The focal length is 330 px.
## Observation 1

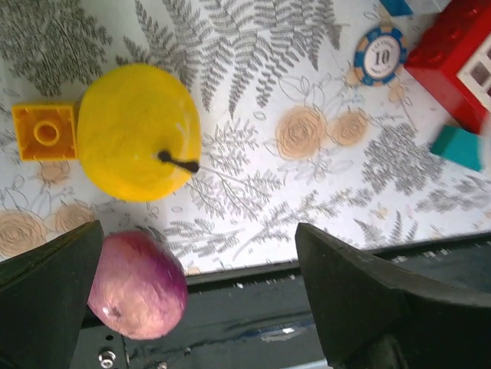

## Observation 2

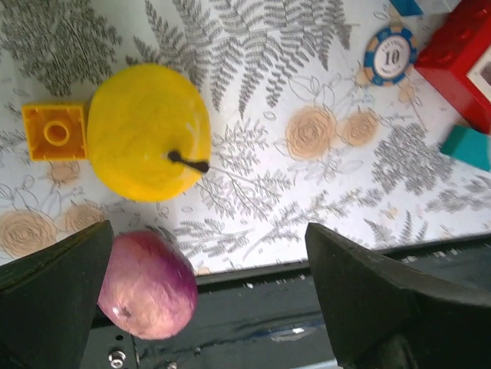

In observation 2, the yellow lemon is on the left.
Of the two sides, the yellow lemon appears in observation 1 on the left.
